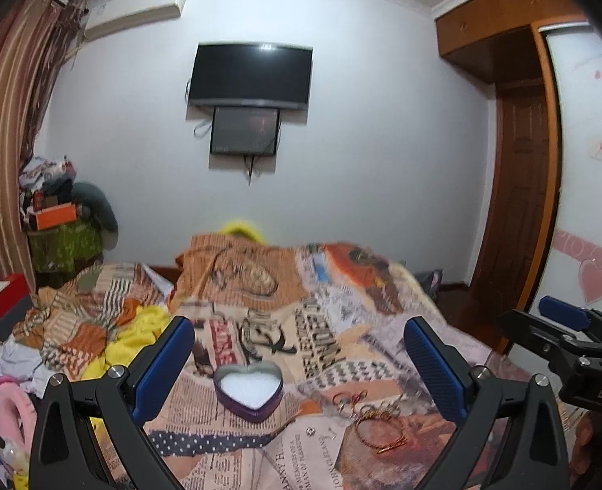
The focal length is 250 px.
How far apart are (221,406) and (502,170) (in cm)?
244.3

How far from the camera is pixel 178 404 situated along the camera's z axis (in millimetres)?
264

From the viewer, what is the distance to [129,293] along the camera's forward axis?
0.834 meters

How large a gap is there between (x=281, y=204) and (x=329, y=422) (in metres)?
1.431

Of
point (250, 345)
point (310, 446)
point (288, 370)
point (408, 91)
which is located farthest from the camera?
point (408, 91)

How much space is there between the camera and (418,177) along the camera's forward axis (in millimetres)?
1689

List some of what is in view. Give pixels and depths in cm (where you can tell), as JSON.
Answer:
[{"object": "cluttered stand", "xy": [62, 230]}, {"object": "bedspread", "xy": [339, 311], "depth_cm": 54.6}, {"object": "yellow cloth", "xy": [135, 332], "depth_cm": 45.7}, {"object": "purple heart-shaped tin", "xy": [250, 391], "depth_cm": 30.0}, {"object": "red box", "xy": [5, 299]}]

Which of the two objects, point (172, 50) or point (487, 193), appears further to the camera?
point (487, 193)

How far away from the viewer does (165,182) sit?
4.603 feet

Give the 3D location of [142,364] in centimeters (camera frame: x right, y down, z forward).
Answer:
(-5.8, 4.3, 7.0)

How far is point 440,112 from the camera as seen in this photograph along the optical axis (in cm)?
155.6

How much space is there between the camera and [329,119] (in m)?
1.464

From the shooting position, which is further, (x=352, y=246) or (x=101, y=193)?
(x=101, y=193)

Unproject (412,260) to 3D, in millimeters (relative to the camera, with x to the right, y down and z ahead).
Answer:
(910, 126, 1900)

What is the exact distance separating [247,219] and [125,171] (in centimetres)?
92.2

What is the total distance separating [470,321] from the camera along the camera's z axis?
1609 millimetres

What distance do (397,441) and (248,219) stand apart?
1501mm

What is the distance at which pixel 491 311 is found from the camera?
1667 mm
